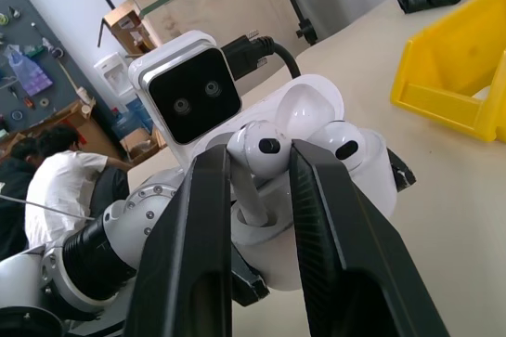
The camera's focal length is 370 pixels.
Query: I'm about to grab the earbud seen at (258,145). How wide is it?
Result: around 0.7 inches
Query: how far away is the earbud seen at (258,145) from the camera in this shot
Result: around 3.8 inches
